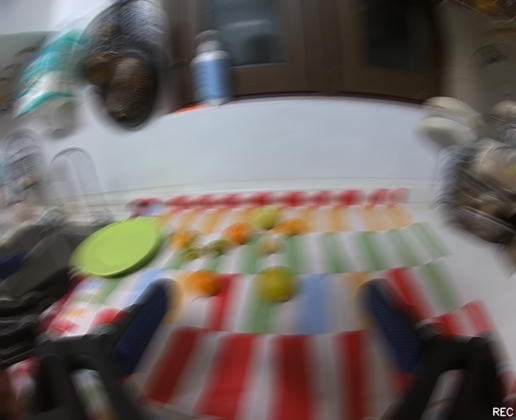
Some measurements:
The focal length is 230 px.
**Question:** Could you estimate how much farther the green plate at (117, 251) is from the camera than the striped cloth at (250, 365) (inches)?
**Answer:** 8.3 inches

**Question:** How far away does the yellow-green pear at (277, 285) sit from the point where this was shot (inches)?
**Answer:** 11.1 inches

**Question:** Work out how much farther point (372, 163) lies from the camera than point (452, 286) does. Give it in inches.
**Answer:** 9.5 inches

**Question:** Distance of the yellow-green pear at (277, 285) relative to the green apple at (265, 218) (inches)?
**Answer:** 7.4 inches

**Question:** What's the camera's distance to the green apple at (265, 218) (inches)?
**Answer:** 17.8 inches

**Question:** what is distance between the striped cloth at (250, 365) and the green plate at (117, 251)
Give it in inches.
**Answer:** 14.8 inches

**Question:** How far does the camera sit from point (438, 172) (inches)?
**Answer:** 18.5 inches

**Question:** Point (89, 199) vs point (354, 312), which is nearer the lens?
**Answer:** Point (354, 312)

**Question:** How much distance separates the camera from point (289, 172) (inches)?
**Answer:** 20.7 inches

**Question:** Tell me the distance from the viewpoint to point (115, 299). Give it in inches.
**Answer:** 12.2 inches

